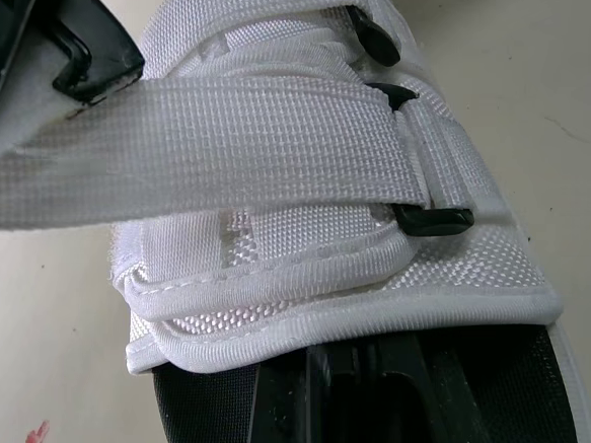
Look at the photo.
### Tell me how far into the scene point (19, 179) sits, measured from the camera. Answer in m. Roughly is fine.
0.07 metres

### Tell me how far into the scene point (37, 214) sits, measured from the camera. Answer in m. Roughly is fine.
0.07 metres

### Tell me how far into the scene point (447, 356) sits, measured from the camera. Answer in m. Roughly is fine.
0.06 metres

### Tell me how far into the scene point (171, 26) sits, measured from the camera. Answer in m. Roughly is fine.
0.09 metres

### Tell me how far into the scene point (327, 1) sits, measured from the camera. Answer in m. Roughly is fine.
0.09 metres

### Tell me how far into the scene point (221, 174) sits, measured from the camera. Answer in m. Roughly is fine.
0.06 metres

